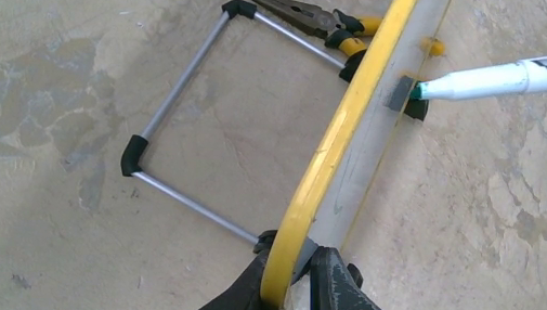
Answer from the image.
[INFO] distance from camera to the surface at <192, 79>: 333 mm
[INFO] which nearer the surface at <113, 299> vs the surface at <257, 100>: the surface at <113, 299>
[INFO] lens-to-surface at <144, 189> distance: 303 mm
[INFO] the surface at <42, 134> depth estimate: 300 mm
